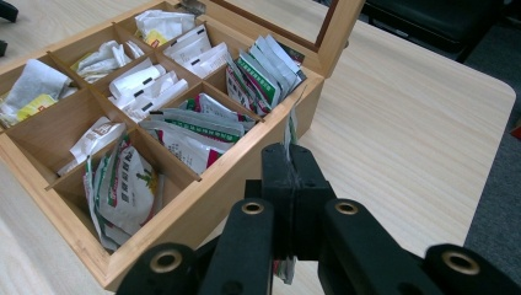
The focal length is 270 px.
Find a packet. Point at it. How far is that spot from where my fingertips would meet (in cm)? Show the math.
Where the fingertips would meet: at (281, 162), depth ~ 11.2 cm
Packet: at (203, 105), depth ~ 23.6 cm
Forward = object depth - fingertip depth = 23.6 - 11.2 = 12.4 cm
Right of the fingertips ~ -5.9 cm
Down from the fingertips ~ -4.4 cm
Distance = sqrt(forward**2 + right**2 + down**2) = sqrt(12.4**2 + (-5.9)**2 + (-4.4)**2) = 14.4 cm
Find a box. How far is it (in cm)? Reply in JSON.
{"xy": [37, 141], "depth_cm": 22.2}
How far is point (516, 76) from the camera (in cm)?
132.0
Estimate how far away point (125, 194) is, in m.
0.186
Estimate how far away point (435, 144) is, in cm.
30.5
